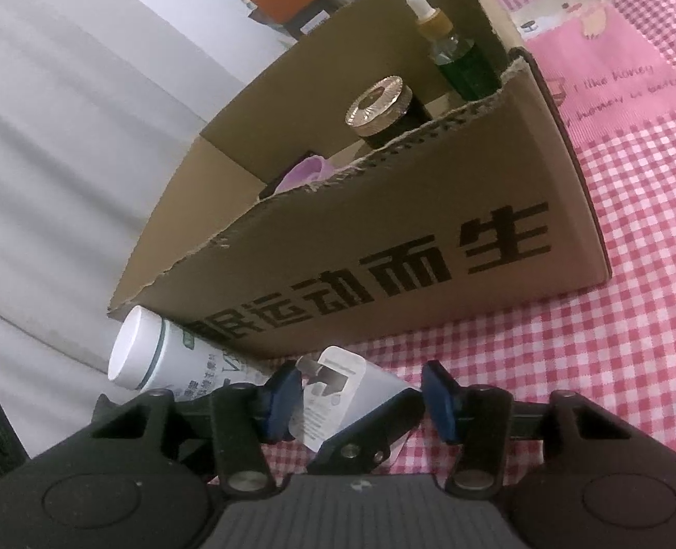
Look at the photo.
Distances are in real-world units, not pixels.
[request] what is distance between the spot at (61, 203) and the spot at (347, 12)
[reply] 1157 mm
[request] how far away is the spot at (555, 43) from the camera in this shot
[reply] 226 mm
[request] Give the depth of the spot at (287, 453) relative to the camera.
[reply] 206 mm
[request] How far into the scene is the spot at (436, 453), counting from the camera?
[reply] 151 mm
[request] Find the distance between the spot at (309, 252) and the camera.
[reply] 145 mm
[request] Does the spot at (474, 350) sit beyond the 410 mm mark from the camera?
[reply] no
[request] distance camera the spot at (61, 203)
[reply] 986 mm
